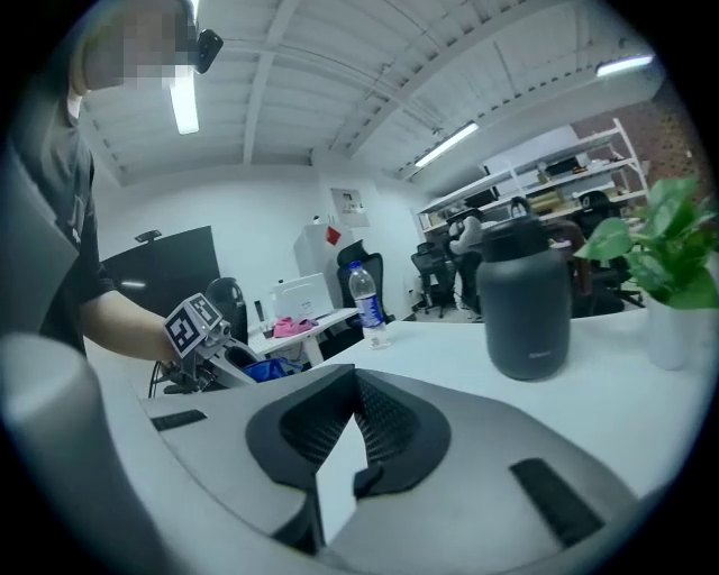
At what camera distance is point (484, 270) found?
207 millimetres

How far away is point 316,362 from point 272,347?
0.305 meters

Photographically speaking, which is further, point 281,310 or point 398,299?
point 398,299

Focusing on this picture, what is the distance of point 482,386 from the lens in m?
0.189

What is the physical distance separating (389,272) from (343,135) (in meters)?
2.130

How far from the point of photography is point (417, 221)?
3.178 metres

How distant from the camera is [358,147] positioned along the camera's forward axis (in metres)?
2.081

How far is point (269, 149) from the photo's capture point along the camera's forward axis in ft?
5.761

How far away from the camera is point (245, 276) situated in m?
1.572

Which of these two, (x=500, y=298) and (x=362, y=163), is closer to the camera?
(x=500, y=298)

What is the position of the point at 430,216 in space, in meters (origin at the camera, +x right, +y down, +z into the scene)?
(1.441, -1.303, 3.063)

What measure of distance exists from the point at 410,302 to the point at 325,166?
248.9 cm

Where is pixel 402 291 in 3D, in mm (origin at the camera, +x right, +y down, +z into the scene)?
(728, 151, 2680)

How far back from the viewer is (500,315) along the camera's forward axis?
0.604ft

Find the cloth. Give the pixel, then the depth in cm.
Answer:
(270,367), 24.8 cm

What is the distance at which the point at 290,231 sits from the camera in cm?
187.6

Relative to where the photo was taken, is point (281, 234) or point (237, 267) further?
point (281, 234)

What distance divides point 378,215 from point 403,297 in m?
1.373
